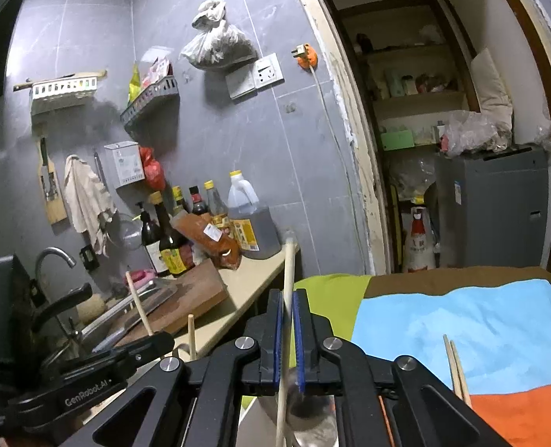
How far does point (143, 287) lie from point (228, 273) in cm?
32.7

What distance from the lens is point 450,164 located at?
2.735 feet

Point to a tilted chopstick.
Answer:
[289,273]

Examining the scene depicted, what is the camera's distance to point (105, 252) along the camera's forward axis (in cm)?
63.1

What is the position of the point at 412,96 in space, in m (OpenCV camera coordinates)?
(1.001, -0.956, 1.394)

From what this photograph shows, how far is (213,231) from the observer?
0.669m

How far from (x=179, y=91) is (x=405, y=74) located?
5.142ft

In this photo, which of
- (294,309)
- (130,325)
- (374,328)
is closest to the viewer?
(294,309)

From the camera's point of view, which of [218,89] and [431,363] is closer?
[431,363]

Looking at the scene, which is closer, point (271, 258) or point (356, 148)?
point (356, 148)

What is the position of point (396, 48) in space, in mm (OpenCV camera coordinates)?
(867, -1305, 1251)

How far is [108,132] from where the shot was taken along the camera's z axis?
2.264 ft

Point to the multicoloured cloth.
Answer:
(482, 324)

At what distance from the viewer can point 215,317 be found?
1.441ft

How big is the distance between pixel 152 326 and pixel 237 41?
0.706 metres

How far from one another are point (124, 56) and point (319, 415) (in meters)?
1.244

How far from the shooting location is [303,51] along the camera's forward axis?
46.9 cm

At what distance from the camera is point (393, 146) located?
1.445 metres

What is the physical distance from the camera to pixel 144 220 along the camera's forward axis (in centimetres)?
71.8
